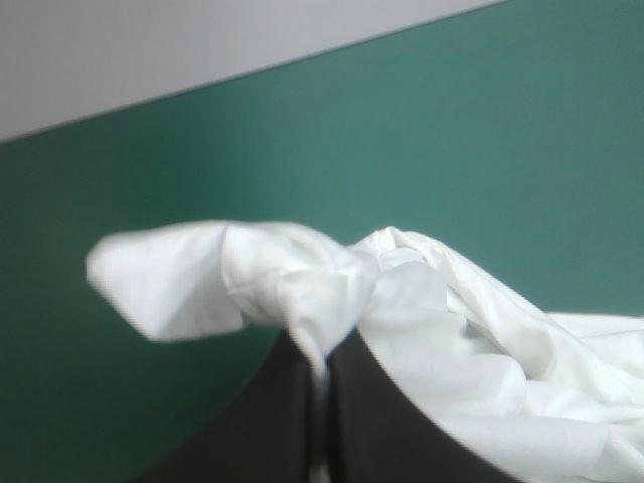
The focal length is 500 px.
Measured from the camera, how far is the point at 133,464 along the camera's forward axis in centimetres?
37.7

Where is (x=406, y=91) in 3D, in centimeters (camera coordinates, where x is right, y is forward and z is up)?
(8.5, 48.0, 12.1)

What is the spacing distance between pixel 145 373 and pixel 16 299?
131 millimetres

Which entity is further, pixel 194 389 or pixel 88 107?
pixel 88 107

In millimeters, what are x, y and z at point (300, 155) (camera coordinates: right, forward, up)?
(-16, 461, 57)

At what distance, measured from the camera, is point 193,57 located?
0.504 m

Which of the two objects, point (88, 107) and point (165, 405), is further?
point (88, 107)

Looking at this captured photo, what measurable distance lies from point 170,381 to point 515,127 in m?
0.373

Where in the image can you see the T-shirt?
[453, 332]

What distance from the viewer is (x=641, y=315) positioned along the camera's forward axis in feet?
1.298

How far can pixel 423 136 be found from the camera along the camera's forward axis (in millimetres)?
462

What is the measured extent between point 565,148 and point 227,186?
306 millimetres

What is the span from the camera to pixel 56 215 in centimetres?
45.0

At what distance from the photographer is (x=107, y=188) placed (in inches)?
18.02

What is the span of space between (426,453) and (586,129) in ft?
1.534

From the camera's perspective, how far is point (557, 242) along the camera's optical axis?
42.1 cm

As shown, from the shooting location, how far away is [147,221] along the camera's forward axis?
0.445 m

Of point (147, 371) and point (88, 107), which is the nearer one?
point (147, 371)
